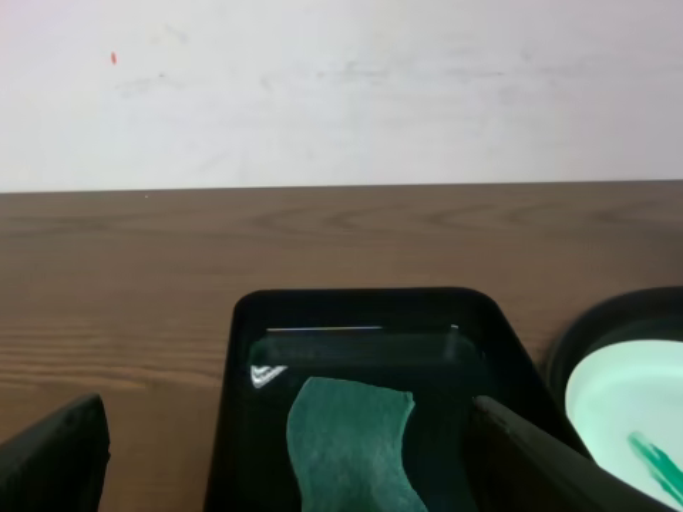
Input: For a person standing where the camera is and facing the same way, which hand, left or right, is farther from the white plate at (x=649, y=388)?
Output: left
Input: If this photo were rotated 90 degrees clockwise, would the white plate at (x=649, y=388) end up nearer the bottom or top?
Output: bottom
